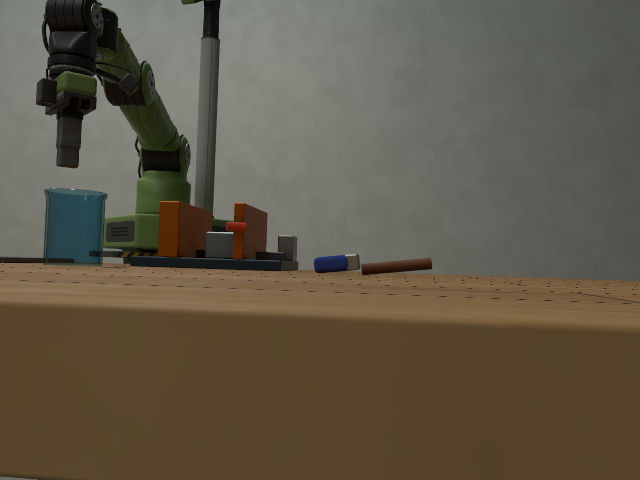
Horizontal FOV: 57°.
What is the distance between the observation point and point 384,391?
6.07 inches

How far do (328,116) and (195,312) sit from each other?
7141 millimetres

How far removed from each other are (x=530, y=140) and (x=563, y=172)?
1.718 feet

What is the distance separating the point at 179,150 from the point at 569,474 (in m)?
1.386

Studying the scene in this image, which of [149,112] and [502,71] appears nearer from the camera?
[149,112]

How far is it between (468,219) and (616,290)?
21.757 ft

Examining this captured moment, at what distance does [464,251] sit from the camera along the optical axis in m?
6.883

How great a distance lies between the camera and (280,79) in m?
7.228

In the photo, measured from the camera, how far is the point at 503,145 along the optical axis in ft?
22.580

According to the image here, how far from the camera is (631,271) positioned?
262.13 inches

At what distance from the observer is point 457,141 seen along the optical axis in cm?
694.6

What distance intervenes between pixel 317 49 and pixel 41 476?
24.341 feet

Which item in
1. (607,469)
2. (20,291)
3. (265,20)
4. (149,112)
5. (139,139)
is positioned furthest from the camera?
(265,20)

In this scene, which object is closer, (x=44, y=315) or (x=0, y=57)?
(x=44, y=315)

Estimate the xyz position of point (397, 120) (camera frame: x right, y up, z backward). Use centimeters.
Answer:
(92.3, 142.3, -703.9)

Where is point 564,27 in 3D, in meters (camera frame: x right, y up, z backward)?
(2.836, 2.465, -6.859)

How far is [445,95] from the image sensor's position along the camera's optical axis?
275.03 inches

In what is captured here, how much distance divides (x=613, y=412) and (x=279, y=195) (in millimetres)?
7067

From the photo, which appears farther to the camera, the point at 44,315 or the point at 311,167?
the point at 311,167

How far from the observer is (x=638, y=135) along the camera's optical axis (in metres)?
6.712

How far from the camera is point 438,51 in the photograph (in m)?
7.018

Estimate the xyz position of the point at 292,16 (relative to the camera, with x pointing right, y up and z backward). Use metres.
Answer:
(-0.337, 2.738, -7.245)

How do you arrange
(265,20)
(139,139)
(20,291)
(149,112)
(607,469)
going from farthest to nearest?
(265,20) > (139,139) > (149,112) > (20,291) > (607,469)
